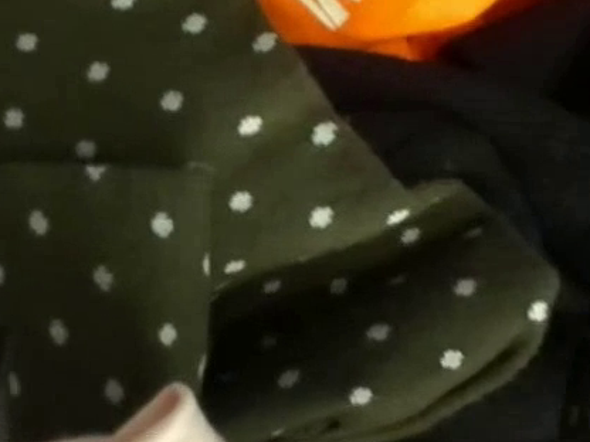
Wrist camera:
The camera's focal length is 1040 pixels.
Is it the spot at pixel <546, 349> or the spot at pixel <44, 258> that's closer to the camera? spot at pixel <44, 258>
Does the camera see the spot at pixel <260, 203> from a shorter distance than the spot at pixel <566, 308>? Yes or no? Yes.
Please give distance of the spot at pixel <451, 242> from the green sock near <63, 72>. Answer in inches. 3.5
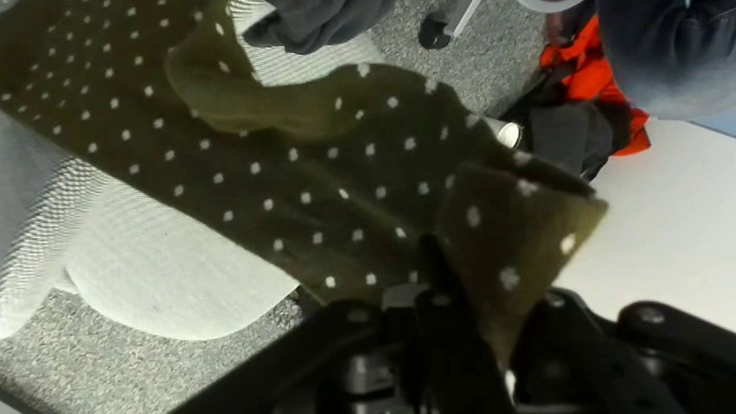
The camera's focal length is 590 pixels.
Is it the chair near <161, 265> or the spot at pixel <375, 191> that's closer to the camera? spot at pixel <375, 191>
Does the camera see the spot at pixel <624, 140> from a shorter distance than the sock near <291, 201>? Yes or no? No.
Please give distance of the sock near <291, 201> from the chair near <161, 265>. Answer in inches. 20.0
